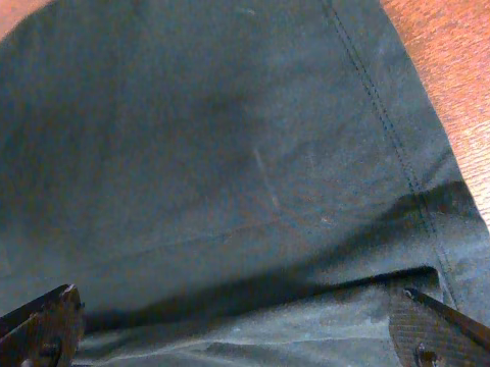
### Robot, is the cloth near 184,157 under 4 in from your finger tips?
no

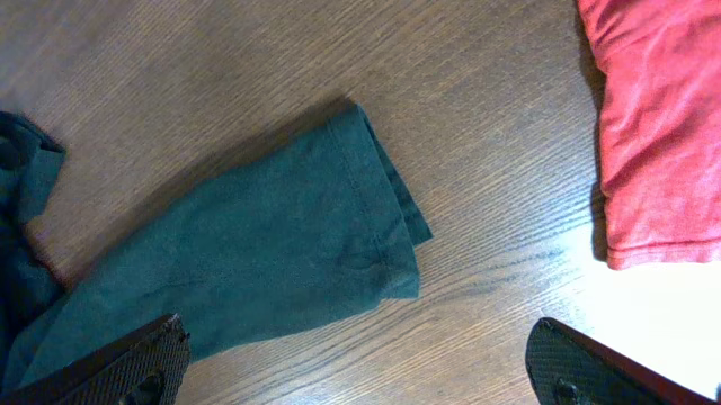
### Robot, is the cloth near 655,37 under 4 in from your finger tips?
no

